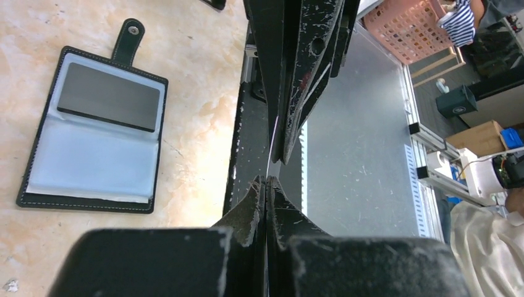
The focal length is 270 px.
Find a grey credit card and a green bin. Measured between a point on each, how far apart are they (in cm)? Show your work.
Grey credit card: pixel (101, 96), depth ~ 26.1 cm
Green bin: pixel (455, 102), depth ~ 350.4 cm
Gap across the image ~ 273.4 cm
Depth gap = 350.4 - 26.1 = 324.3 cm
Straight-line distance = sqrt(gap across the image**2 + depth gap**2) = sqrt(273.4**2 + 324.3**2) = 424.2 cm
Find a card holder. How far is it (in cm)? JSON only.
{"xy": [91, 169], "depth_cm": 23.8}
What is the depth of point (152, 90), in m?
0.30
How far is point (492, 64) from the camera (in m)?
4.78
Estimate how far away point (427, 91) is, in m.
3.61
